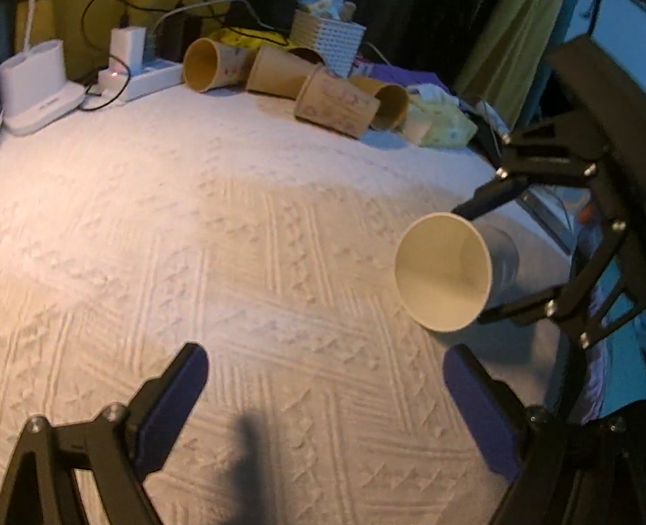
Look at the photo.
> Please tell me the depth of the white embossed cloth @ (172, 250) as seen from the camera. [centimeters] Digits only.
17.5
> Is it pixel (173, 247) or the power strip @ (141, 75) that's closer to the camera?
pixel (173, 247)
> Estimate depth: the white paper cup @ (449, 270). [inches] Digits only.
7.7
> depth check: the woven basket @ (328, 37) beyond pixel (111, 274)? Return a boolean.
True
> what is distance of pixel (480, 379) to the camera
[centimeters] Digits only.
8.6
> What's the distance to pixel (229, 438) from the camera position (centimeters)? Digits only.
11.9
